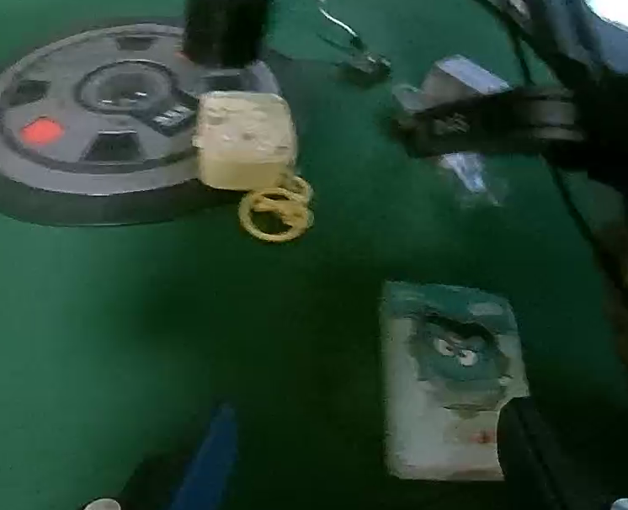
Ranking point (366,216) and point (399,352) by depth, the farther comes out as point (366,216).
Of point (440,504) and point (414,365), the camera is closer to point (440,504).
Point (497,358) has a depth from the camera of 190mm.
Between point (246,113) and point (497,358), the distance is 169mm.
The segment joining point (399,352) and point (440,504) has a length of 58mm.
